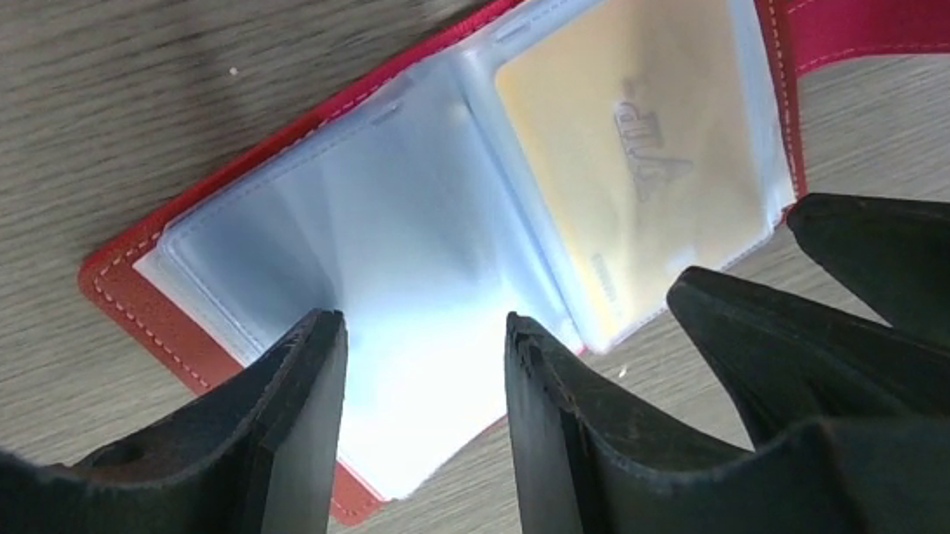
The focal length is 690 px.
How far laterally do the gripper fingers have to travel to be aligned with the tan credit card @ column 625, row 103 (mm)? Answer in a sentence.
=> Laterally, the tan credit card @ column 625, row 103 lies away from the gripper tips by 44 millimetres to the right.
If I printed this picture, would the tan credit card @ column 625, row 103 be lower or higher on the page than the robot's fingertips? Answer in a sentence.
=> The tan credit card @ column 625, row 103 is higher in the picture.
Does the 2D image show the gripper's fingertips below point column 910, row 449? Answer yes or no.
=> No.
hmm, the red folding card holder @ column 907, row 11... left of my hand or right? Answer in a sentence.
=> Measured against the claw, the red folding card holder @ column 907, row 11 lies right.
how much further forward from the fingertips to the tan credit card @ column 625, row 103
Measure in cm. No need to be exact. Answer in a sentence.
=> The fingertips would come level with the tan credit card @ column 625, row 103 after a forward move of 3 centimetres.
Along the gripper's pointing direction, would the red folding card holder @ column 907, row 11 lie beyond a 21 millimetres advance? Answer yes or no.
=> yes
